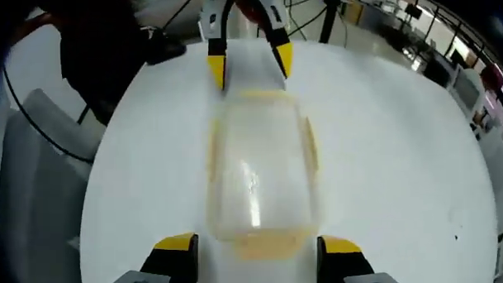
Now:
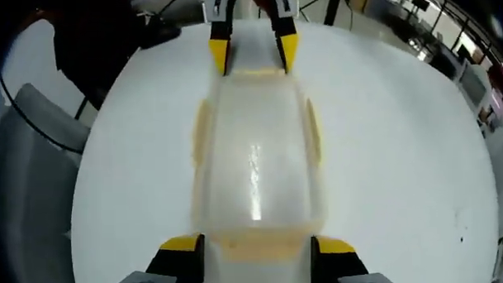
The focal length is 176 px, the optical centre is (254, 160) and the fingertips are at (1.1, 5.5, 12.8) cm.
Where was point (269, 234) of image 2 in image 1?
[272, 234]
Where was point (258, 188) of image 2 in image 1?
[259, 193]
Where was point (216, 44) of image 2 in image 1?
[214, 60]
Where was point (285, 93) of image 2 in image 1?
[283, 108]
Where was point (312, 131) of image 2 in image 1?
[310, 143]
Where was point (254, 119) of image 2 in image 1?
[256, 133]
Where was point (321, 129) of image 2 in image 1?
[318, 142]
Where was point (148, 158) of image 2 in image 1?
[158, 169]
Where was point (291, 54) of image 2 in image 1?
[287, 66]
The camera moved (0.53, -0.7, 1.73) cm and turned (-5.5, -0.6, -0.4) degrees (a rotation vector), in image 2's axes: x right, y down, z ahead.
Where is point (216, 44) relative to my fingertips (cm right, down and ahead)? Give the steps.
Match in image 1: (214, 60)
Lens distortion: too large to triangulate
Depth by eye ≈ 15.5 cm
Right of the camera ≈ -4.0 cm
Down from the camera ≈ -12.4 cm
Offset = (right, down, depth) - fingertips = (-4.0, -12.4, 15.5) - (1.1, 5.5, 12.8) = (-5.1, -17.9, 2.7) cm
Between the fingers? no
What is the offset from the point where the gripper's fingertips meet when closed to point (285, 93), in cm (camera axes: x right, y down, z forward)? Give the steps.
Match in image 1: (283, 108)
Lens distortion: small
Corrected for the turn = (283, 108) rotated by (5.5, 0.6, 0.4) degrees = (286, 89)
Disparity in y = 89 - 93 = -4 px, too small to triangulate
Depth by eye ≈ 19.0 cm
Right of the camera ≈ 3.6 cm
Down from the camera ≈ -7.6 cm
Offset = (right, down, depth) - fingertips = (3.6, -7.6, 19.0) - (1.1, 5.5, 12.8) = (2.5, -13.1, 6.2) cm
Between the fingers? no
